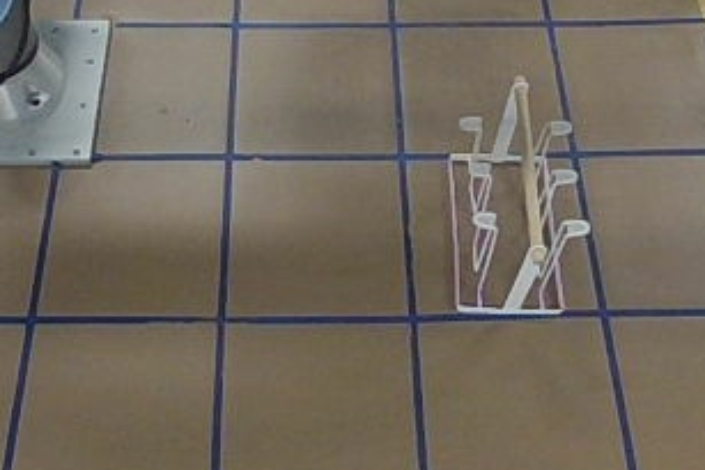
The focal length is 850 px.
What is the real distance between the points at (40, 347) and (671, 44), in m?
0.99
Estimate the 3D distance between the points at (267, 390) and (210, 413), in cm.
7.3
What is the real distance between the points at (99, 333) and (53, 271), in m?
0.11
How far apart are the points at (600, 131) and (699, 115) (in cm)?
14.8
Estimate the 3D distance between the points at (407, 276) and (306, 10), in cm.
46.9
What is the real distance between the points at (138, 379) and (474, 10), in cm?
74.3
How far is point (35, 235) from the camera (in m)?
1.12
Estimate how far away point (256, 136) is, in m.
1.19
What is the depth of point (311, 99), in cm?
122.8
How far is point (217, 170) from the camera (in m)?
1.17
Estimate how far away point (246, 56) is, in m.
1.27
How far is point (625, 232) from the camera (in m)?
1.12
